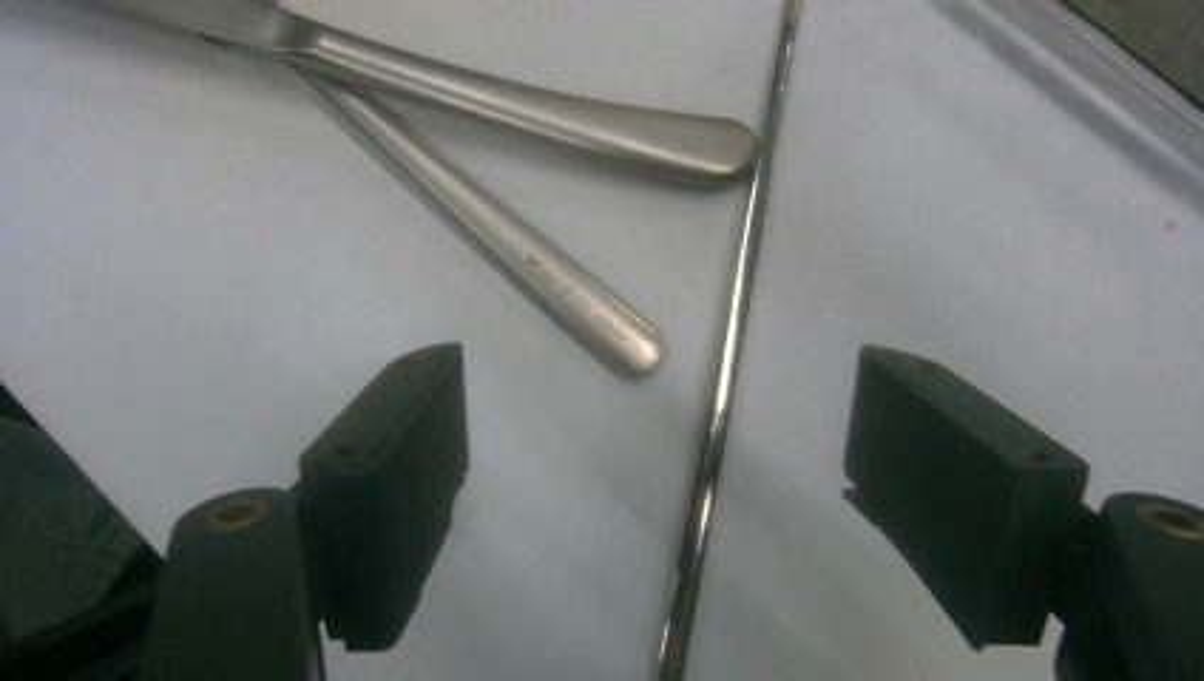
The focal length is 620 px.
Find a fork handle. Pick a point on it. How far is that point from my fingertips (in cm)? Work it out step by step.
Where the fingertips would meet: pixel (649, 376), depth: about 11.2 cm
Fork handle: pixel (697, 148), depth: about 15.1 cm
Ahead = object depth - fingertip depth = 15.1 - 11.2 = 3.9 cm
Right of the fingertips: about 1.5 cm
Down from the fingertips: about -5.3 cm
Total distance = sqrt(ahead^2 + right^2 + down^2) = sqrt(3.9^2 + 1.5^2 + (-5.3)^2) = 6.7 cm
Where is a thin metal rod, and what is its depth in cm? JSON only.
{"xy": [691, 554], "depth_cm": 13.7}
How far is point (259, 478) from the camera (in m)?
0.137
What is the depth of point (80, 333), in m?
0.143
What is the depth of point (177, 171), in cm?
15.1
